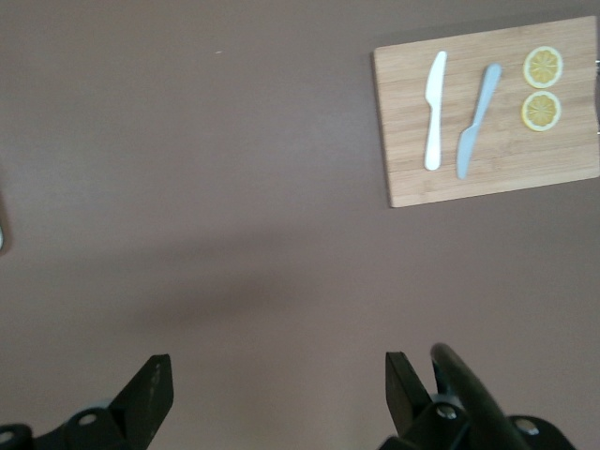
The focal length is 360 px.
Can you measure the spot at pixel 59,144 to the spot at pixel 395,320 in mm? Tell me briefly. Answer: My estimate is 591 millimetres.
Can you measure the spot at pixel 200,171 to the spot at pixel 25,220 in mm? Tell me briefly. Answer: My estimate is 285 millimetres.
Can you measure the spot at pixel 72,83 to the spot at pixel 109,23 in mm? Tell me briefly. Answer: My estimate is 103 millimetres.
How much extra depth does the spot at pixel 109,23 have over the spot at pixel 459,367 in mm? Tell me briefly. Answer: I'd say 425 millimetres.
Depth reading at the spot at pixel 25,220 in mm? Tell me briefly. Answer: Roughly 559 millimetres.
